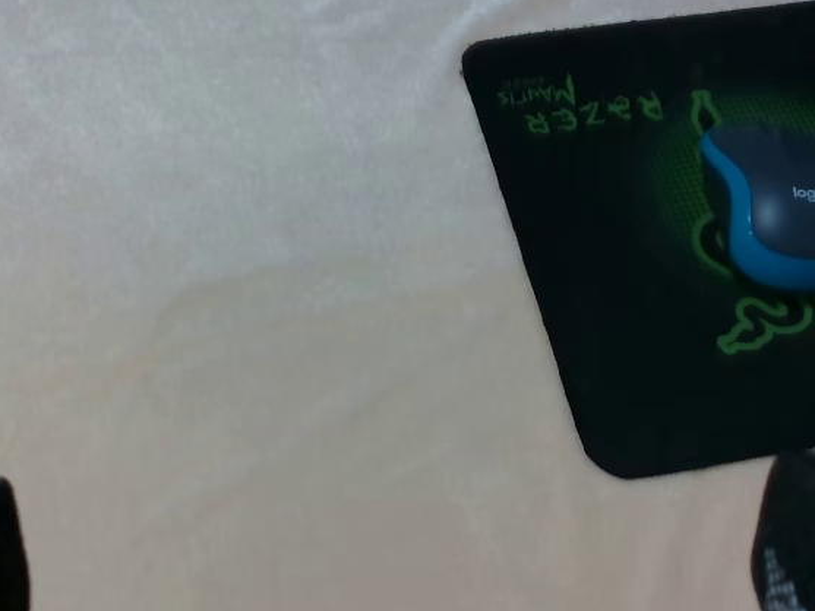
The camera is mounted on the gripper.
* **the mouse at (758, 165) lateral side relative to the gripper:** Right.
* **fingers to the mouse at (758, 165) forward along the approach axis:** 28.8 centimetres.
